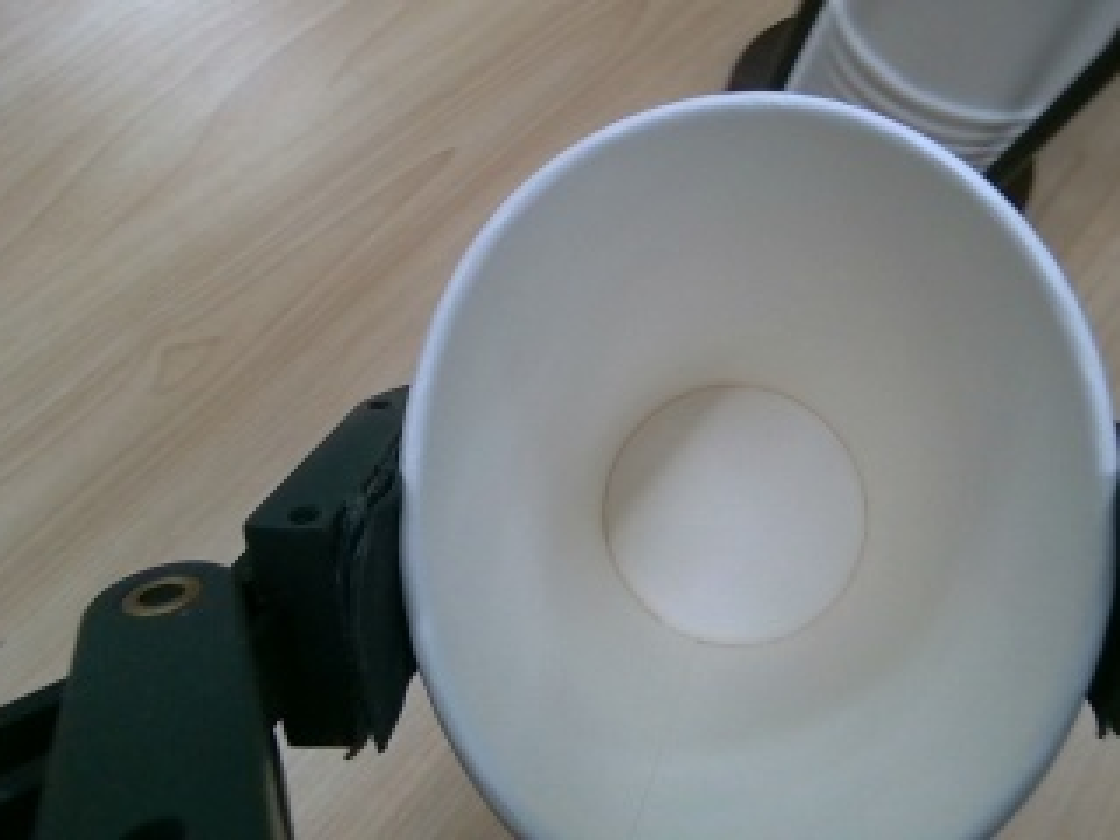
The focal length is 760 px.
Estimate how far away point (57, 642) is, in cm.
18.2
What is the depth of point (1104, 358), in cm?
24.4
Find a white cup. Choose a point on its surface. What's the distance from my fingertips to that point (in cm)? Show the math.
Where the fingertips would meet: at (701, 470), depth ≈ 11.4 cm
White cup: at (757, 463), depth ≈ 13.1 cm
Forward = object depth − fingertip depth = 13.1 − 11.4 = 1.7 cm
Right of the fingertips ≈ 1.1 cm
Down from the fingertips ≈ 0.0 cm
Total distance = √(forward² + right² + down²) = √(1.7² + 1.1² + 0.0²) = 2.0 cm
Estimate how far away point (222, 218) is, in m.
0.227
